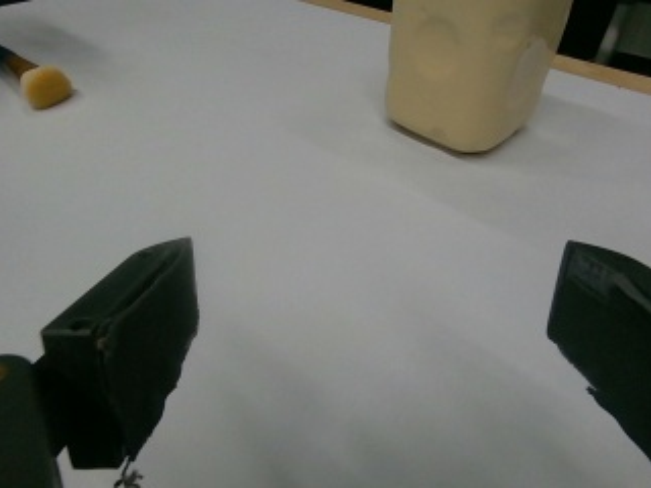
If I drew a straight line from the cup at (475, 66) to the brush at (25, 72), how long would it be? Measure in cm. 32.0 cm.
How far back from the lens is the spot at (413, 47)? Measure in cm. 25.4 cm.
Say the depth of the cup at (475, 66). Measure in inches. 9.2 in.
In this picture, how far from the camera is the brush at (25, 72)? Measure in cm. 32.9 cm.
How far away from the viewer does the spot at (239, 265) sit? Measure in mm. 210 mm.
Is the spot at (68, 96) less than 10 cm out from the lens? No.
